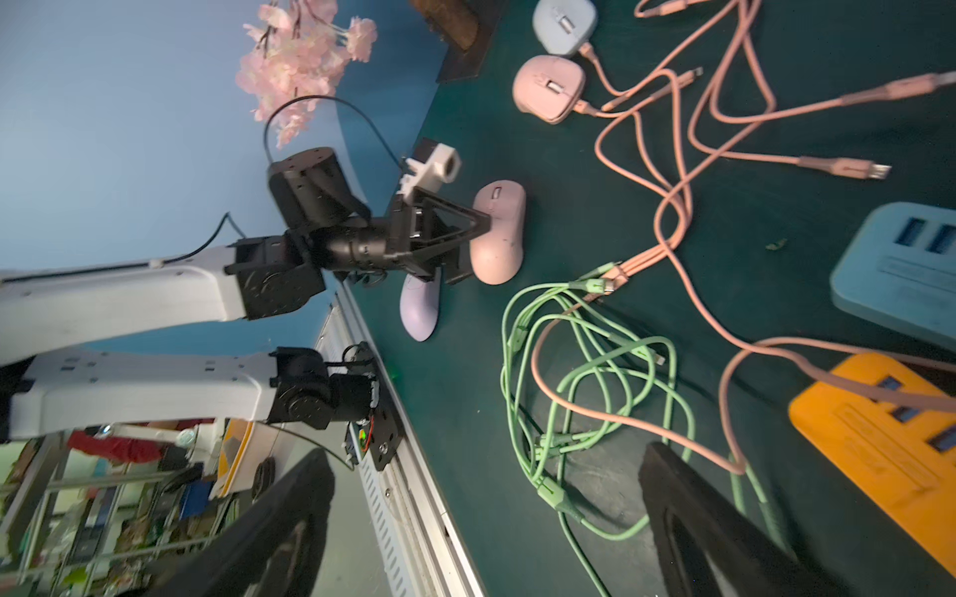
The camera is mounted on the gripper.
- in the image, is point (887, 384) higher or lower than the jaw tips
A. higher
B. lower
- A.
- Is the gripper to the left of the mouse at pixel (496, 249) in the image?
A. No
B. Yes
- B.
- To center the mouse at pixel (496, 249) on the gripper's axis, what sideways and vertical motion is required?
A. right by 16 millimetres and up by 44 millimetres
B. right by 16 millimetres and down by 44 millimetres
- B.
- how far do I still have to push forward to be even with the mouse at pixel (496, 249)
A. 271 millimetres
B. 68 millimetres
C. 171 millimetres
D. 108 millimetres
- A.
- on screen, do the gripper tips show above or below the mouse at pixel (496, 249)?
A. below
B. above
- A.
